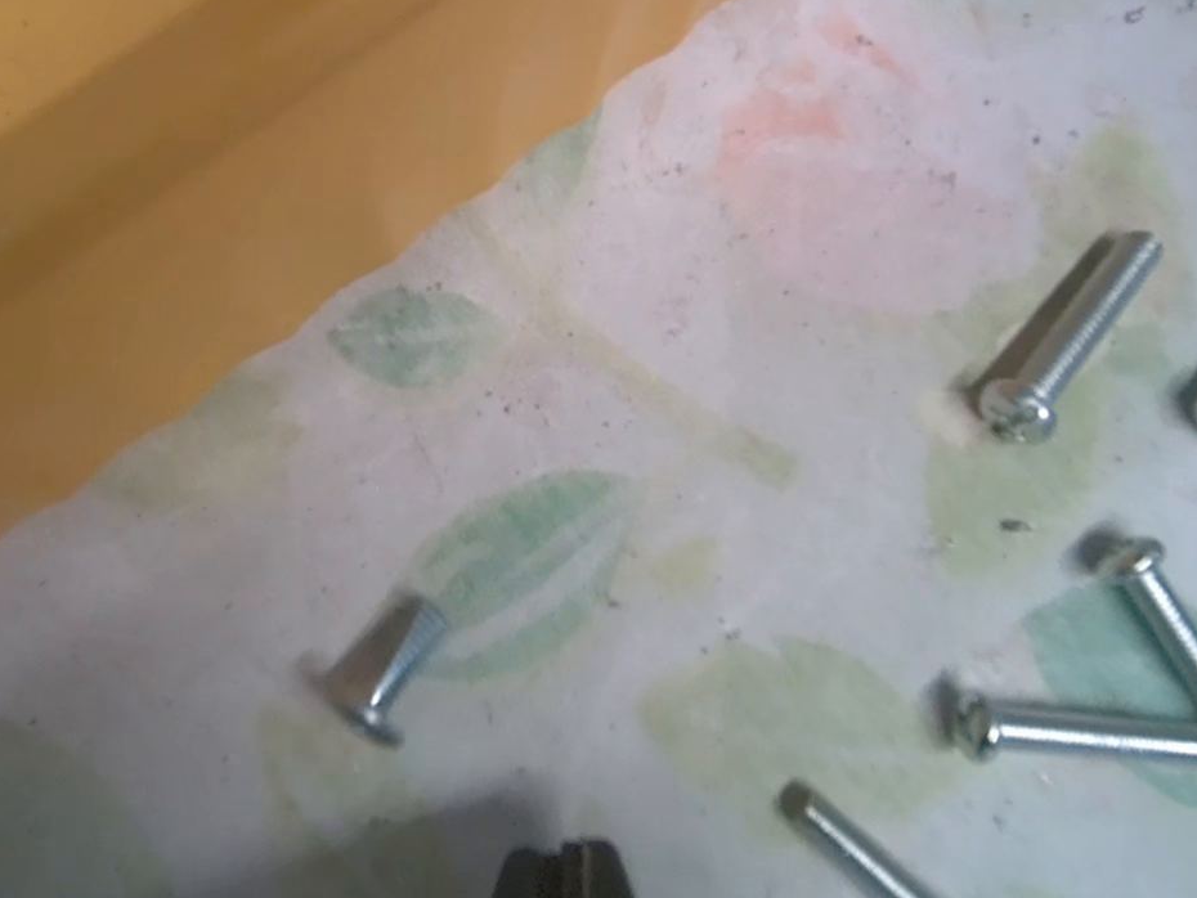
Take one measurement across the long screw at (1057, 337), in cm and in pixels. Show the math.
Real size ≈ 3.4 cm
Endpoints: (997, 435), (1124, 232)
Size in the image = √((1124 − 997)² + (435 − 232)²) = 239 px
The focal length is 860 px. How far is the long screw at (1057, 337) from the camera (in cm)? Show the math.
Distance = focal length × real size / size in the image = 860 × 3.4 / 239 = 12.2 cm
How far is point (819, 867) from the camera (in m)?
0.102
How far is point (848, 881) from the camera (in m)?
0.102
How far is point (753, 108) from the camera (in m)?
0.123
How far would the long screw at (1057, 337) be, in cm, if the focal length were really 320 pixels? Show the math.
Distance = focal length × real size / size in the image = 320 × 3.4 / 239 = 4.6 cm
